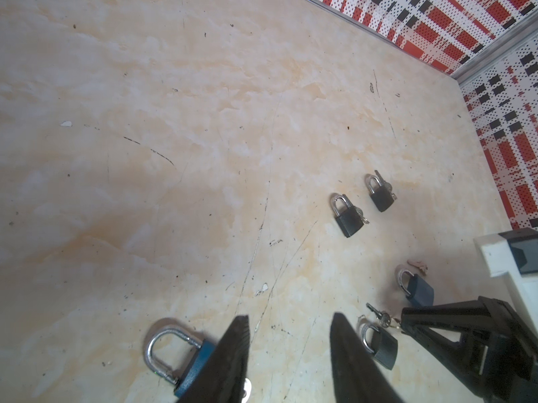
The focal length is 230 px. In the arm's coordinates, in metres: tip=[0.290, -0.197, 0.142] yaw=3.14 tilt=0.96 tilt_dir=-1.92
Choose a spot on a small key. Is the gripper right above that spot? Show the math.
Small key: at (384, 316)
Where the gripper would land: (222, 317)
Error right in the picture ≈ 0.199 m
Error up in the picture ≈ -0.004 m
Picture right, in the arm's axes = (cos(yaw), sin(yaw)) = (cos(3.14), sin(3.14)) = (-1.000, 0.002)
Picture up, in the arm's axes = (-sin(yaw), cos(yaw)) = (-0.002, -1.000)
Move = error right · picture right + error up · picture up = 0.199 · (-1.000, 0.002) + (-0.004) · (-0.002, -1.000) = (-0.199, 0.004) m
New position = tip + move = (0.290, -0.197) + (-0.199, 0.004) = (0.091, -0.193) m
Length of the move = √((-0.199)² + 0.004²) = 0.199 m
Lined up (within 0.02 m)? 0.199 ≥ 0.02, so no
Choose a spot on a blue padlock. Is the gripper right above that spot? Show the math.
Blue padlock: at (420, 293)
Where the gripper would land: (222, 317)
Error right in the picture ≈ 0.257 m
Error up in the picture ≈ 0.021 m
Picture right, in the arm's axes = (cos(yaw), sin(yaw)) = (cos(3.14), sin(3.14)) = (-1.000, 0.002)
Picture up, in the arm's axes = (-sin(yaw), cos(yaw)) = (-0.002, -1.000)
Move = error right · picture right + error up · picture up = 0.257 · (-1.000, 0.002) + 0.021 · (-0.002, -1.000) = (-0.257, -0.020) m
New position = tip + move = (0.290, -0.197) + (-0.257, -0.020) = (0.033, -0.217) m
Length of the move = √((-0.257)² + (-0.020)²) = 0.258 m
Lined up (within 0.02 m)? 0.258 ≥ 0.02, so no
